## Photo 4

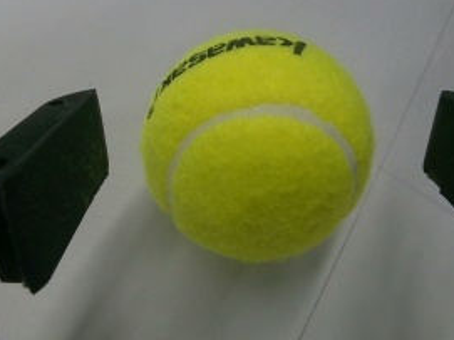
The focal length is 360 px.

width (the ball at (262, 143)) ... 0.058 m
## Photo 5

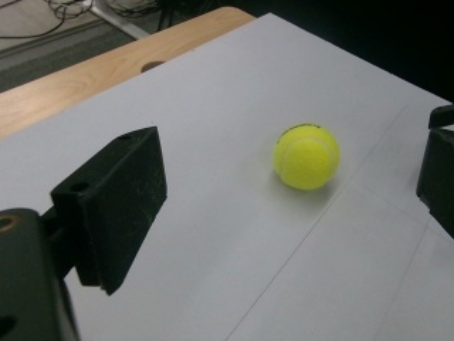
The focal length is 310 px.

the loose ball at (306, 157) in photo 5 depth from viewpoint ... 0.283 m
